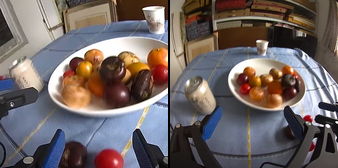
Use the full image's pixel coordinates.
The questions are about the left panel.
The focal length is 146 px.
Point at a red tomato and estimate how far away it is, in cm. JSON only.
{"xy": [109, 161], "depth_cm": 14.1}
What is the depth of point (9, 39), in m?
1.201
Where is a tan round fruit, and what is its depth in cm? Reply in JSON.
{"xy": [76, 95], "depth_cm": 20.6}
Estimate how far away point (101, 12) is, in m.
1.239
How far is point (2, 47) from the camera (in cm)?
115.8
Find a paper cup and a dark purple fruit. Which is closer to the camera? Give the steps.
Paper cup: pixel (154, 18), depth ≈ 37.8 cm
Dark purple fruit: pixel (112, 69), depth ≈ 19.3 cm
Compare the depths: 19.3 < 37.8
Closer: dark purple fruit
